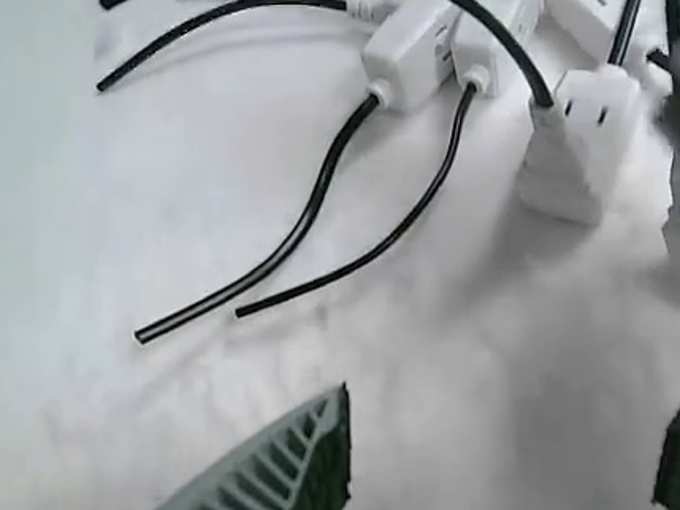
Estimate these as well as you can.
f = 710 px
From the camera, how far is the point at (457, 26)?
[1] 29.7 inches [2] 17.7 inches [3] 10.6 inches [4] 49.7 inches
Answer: [3]
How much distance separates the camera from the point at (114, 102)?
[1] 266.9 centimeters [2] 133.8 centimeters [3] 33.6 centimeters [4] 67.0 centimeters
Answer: [3]
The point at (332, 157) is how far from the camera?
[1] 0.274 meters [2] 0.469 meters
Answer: [1]
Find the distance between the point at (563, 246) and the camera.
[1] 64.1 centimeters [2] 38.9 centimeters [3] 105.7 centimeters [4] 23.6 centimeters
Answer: [4]
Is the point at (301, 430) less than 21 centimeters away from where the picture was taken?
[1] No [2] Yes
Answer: [2]
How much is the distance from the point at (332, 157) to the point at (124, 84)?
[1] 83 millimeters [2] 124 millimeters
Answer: [2]
